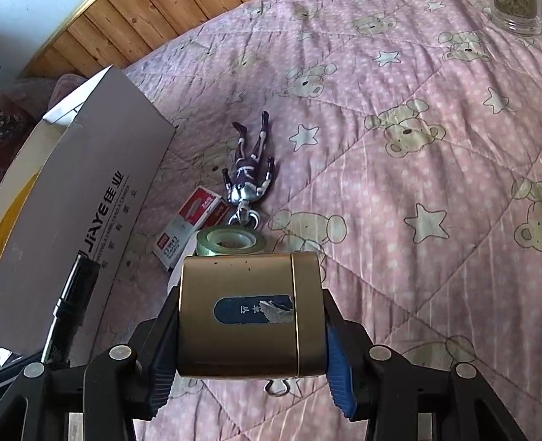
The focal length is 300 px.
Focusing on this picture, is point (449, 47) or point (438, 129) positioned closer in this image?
point (438, 129)

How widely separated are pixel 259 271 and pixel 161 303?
0.520 ft

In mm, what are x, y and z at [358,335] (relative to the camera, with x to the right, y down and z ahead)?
(29, 37, 90)

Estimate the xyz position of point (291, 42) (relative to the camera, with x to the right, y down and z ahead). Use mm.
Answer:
(30, -231, 345)

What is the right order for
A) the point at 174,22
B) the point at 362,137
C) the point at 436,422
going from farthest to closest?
the point at 174,22
the point at 362,137
the point at 436,422

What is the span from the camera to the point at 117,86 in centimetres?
27.2

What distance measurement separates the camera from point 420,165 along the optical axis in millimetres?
190

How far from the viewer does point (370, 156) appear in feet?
0.695

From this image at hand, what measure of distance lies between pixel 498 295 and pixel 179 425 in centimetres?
21.9

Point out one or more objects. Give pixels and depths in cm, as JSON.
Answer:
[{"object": "gold tin", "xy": [250, 320], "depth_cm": 9.8}, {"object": "tape roll", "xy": [230, 244], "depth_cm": 20.0}]

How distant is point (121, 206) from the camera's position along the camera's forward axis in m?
0.282

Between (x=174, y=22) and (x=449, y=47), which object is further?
(x=174, y=22)

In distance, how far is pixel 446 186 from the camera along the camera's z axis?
0.175m

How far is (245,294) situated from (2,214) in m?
0.432

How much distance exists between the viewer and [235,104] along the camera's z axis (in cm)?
32.4

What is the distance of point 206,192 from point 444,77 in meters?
0.235

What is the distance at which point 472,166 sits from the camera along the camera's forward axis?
0.561 feet

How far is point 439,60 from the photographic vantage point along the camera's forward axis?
0.738ft
